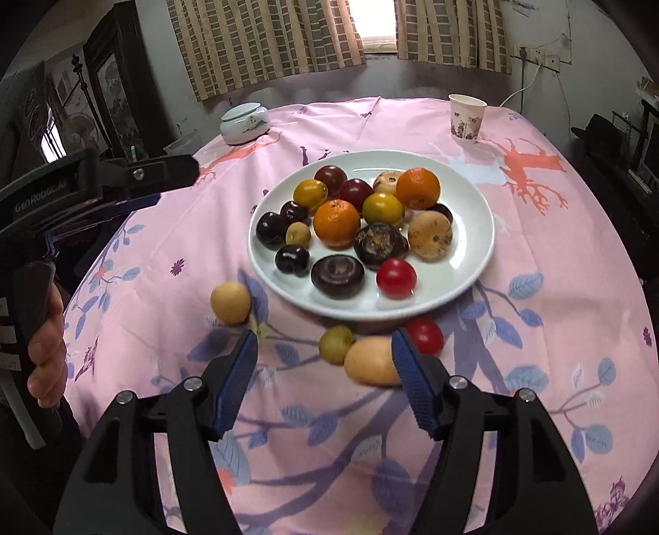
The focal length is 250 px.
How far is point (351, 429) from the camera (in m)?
0.150
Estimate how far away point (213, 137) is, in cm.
130.5
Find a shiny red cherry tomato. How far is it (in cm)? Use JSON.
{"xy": [424, 331], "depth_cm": 16.1}
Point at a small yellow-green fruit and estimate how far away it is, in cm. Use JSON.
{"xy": [230, 298], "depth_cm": 21.0}
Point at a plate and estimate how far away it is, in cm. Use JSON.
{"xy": [442, 279], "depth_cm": 20.4}
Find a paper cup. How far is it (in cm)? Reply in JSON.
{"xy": [468, 110], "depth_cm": 31.7}
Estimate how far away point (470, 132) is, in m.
0.351
